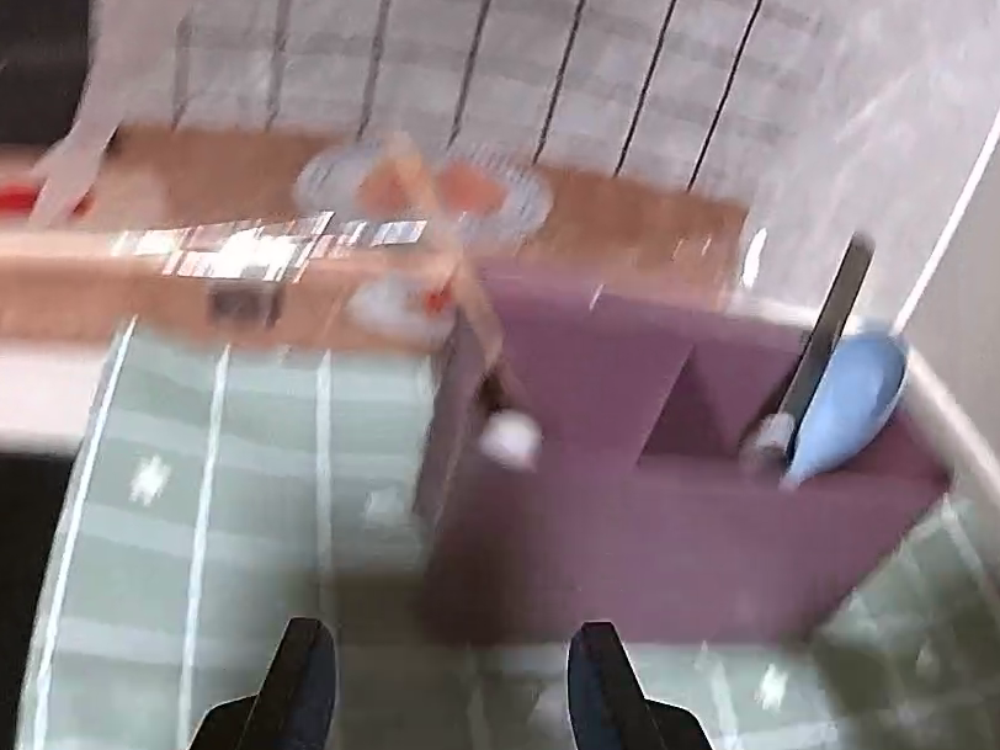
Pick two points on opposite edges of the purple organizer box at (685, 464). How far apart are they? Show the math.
Real size ≈ 12.7 cm
Endpoints: (658, 642), (710, 311)
Apparent size = √((710 − 658)² + (642 − 311)²) = 335 px
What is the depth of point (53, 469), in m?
0.283
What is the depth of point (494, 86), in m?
0.301
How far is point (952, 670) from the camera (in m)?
0.298
